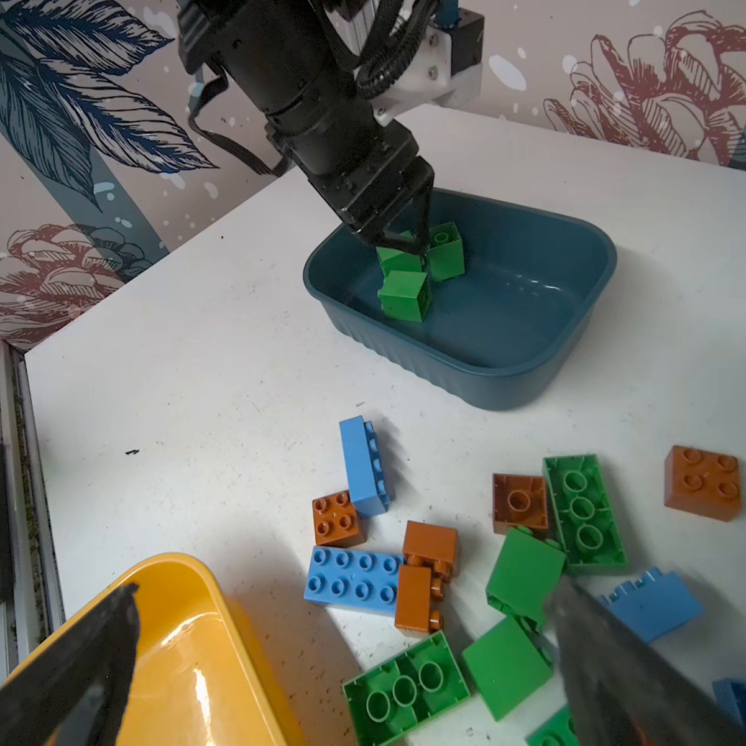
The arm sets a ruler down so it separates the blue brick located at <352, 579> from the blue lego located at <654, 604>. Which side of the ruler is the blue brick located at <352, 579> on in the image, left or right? left
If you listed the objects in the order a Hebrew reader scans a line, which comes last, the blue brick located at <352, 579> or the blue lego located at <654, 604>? the blue brick
